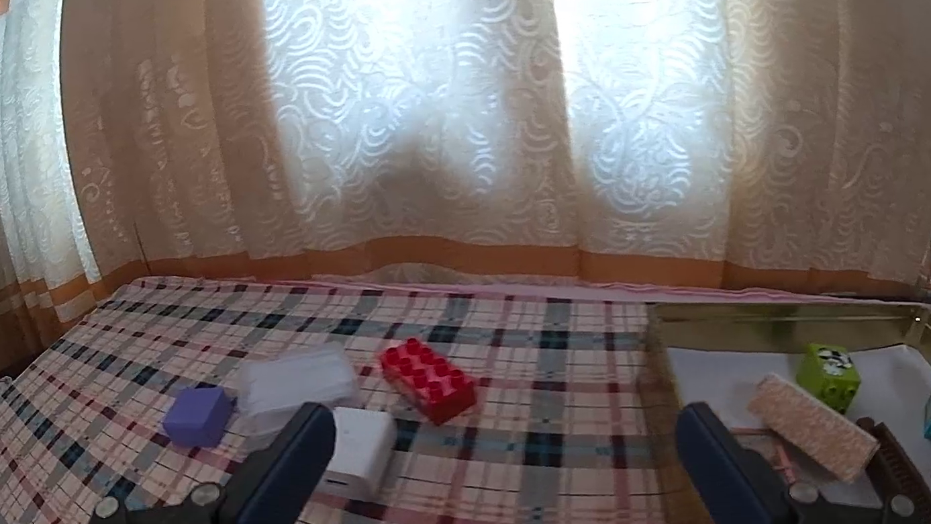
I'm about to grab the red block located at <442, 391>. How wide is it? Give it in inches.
around 1.3 in
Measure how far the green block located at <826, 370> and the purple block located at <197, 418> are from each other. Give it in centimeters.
around 38.4 cm
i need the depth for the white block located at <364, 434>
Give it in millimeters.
around 193 mm
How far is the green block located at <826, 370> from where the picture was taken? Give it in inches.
around 7.5 in
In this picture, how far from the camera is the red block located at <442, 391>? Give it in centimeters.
around 22.7 cm
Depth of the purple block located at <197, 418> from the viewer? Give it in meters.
around 0.187 m
